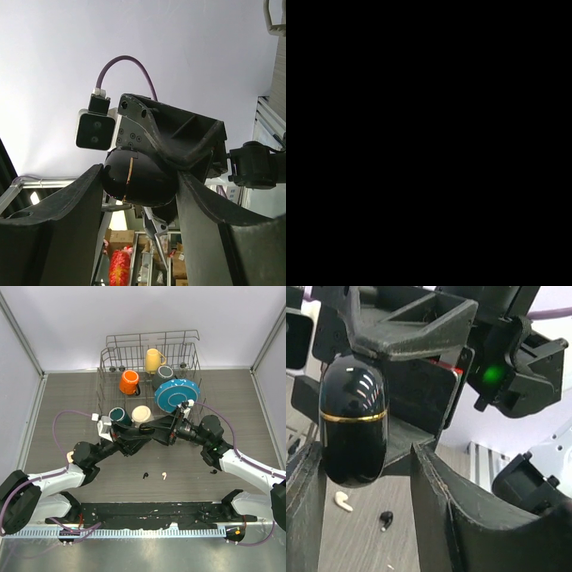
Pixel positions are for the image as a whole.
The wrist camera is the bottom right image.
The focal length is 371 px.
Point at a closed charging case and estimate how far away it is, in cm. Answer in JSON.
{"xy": [352, 413], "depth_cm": 11.4}
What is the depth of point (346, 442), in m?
0.117
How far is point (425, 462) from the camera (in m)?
0.117
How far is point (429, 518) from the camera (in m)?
0.098
